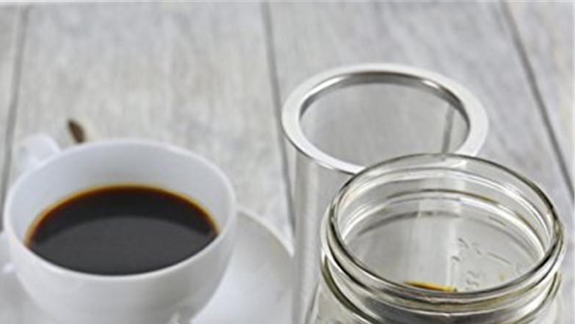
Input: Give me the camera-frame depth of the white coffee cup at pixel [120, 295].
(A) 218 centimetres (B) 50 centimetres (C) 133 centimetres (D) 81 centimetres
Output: (D) 81 centimetres
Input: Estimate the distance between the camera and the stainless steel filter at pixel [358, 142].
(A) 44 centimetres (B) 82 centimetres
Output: (B) 82 centimetres
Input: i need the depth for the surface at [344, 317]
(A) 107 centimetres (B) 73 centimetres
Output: (B) 73 centimetres
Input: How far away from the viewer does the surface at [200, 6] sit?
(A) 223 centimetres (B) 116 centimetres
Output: (B) 116 centimetres
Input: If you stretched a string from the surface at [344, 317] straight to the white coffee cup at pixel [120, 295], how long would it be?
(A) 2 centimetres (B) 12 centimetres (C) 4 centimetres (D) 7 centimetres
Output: (B) 12 centimetres
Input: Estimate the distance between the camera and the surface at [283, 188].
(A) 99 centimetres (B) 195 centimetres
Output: (A) 99 centimetres
